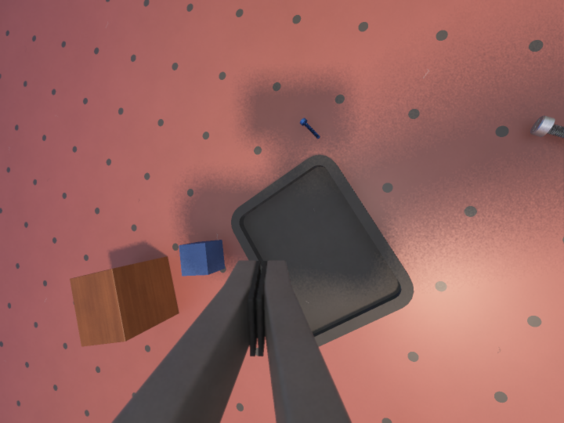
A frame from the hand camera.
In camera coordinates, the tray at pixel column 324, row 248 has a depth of twenty-one centimetres.
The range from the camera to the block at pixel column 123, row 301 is twenty-one centimetres.
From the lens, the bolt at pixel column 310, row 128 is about twenty-one centimetres away.
